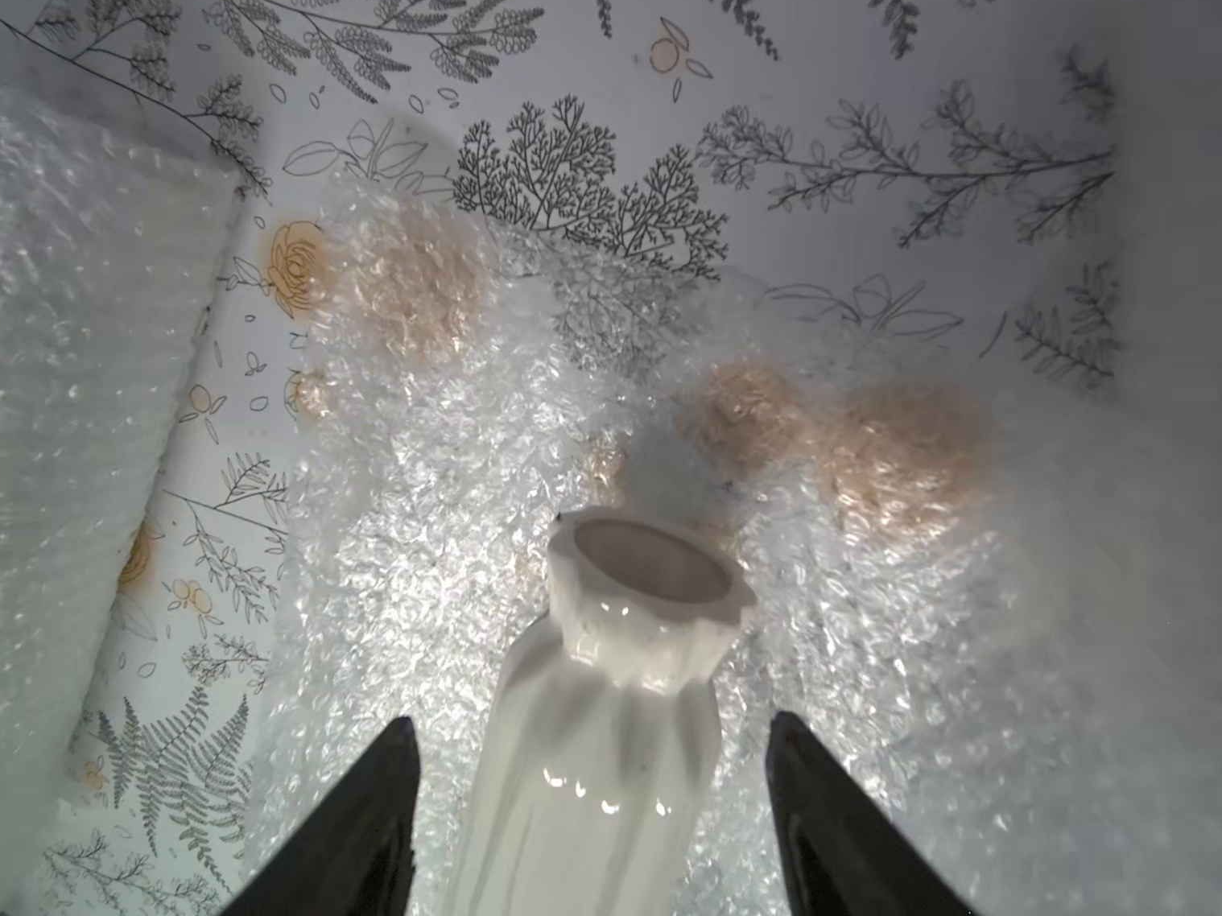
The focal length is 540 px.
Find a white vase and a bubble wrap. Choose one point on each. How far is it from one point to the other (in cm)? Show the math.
White vase: pixel (598, 760), depth ≈ 11.4 cm
Bubble wrap: pixel (13, 260), depth ≈ 12.7 cm
Difference in the image plane ≈ 17.2 cm
Depth difference = 12.7 - 11.4 = 1.3 cm
Total distance = sqrt(difference in the image plane^2 + depth difference^2) = sqrt(17.2^2 + 1.3^2) = 17.2 cm
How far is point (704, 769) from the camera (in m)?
0.120
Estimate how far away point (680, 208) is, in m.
0.145
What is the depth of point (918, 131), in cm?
12.9
